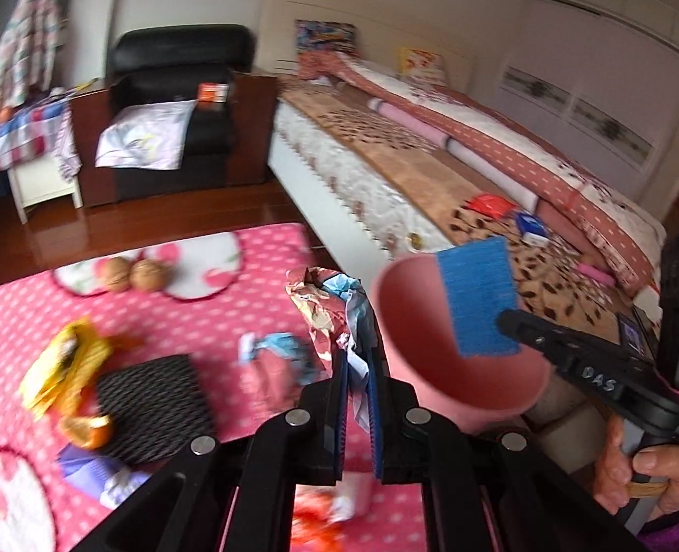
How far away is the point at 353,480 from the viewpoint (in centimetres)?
16.1

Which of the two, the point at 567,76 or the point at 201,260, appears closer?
the point at 201,260

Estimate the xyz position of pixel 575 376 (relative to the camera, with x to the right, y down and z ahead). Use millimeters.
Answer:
(123, 53, 121)

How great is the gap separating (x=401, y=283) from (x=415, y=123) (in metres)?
0.771

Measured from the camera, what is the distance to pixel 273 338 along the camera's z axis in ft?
0.748

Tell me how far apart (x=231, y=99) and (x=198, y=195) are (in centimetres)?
45.6

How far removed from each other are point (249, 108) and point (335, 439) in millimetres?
1350

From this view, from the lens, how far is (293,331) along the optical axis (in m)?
0.285

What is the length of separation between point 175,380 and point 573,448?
54.8 centimetres

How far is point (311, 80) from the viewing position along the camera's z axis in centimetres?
138.3

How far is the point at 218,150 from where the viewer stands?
1.181 meters

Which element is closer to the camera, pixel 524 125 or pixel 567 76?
pixel 567 76

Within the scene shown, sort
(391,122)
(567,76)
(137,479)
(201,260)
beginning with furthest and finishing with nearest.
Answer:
(567,76), (391,122), (201,260), (137,479)

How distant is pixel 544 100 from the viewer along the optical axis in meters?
1.978

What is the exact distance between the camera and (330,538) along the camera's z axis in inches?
5.39

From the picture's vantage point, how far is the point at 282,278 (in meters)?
0.329

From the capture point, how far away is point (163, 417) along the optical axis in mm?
180

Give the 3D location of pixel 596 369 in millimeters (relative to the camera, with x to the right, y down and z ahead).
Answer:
(126, 46, 107)

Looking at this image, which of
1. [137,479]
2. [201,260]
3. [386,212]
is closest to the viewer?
[137,479]

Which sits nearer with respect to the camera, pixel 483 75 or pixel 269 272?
pixel 269 272

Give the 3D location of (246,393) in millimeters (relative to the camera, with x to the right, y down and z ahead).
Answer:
(-77, 96, 232)

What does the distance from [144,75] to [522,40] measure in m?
3.107

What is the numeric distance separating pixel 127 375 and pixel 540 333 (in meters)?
0.305
